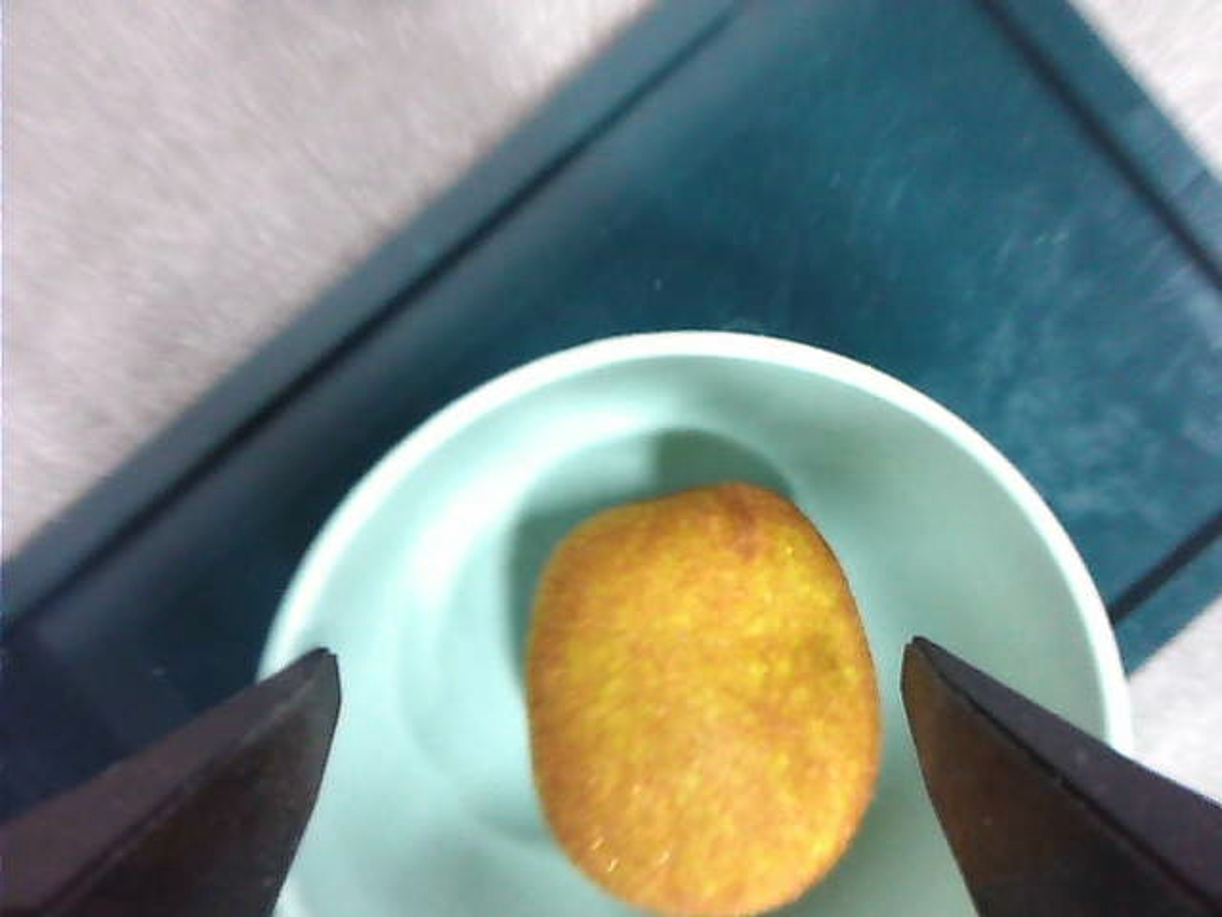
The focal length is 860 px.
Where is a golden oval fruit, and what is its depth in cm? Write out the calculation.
Pixel: (703, 696)
Opposite edges: (527, 717), (877, 686)
Size in pixels = √((877 - 527)² + (717 - 686)²) = 351 px
Actual size ≈ 5.7 cm
Depth = focal length × actual size / size in pixels = 860 × 5.7 / 351 = 14.0 cm
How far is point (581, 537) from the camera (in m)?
0.15
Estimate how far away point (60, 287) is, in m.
0.18
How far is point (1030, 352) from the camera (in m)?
0.17
